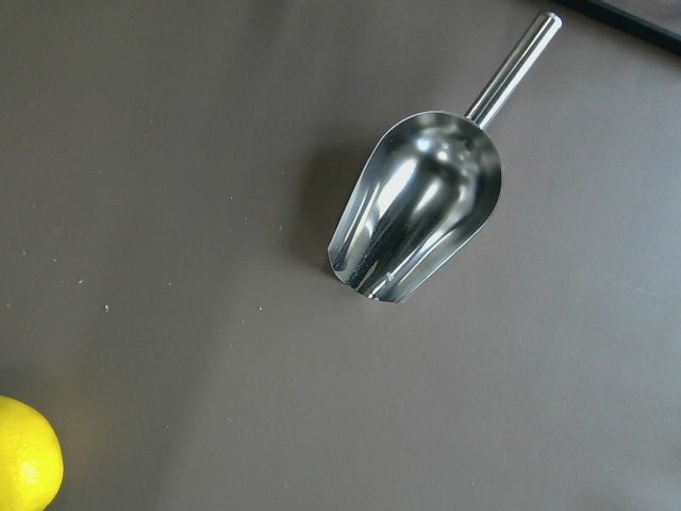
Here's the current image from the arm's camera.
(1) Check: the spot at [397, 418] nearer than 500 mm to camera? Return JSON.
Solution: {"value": true}
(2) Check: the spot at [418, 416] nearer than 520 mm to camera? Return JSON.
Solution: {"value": true}
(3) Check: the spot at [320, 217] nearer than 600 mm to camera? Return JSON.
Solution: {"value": true}
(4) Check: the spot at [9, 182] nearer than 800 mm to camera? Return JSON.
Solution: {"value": true}
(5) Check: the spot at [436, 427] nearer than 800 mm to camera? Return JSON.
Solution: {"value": true}
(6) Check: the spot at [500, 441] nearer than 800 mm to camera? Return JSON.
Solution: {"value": true}
